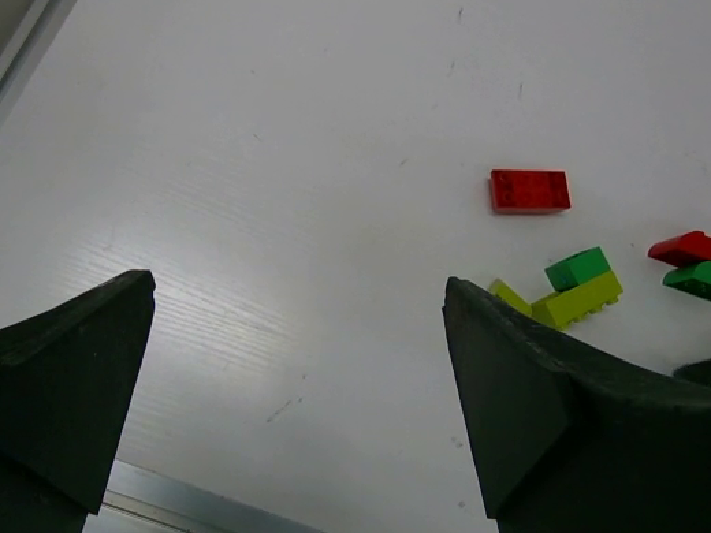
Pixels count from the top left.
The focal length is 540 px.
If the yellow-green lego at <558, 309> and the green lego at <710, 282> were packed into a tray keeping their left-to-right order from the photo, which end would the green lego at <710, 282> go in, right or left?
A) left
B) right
B
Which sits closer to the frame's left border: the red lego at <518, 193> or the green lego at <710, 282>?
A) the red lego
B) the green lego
A
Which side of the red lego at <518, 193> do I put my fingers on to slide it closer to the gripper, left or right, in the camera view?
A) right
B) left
A
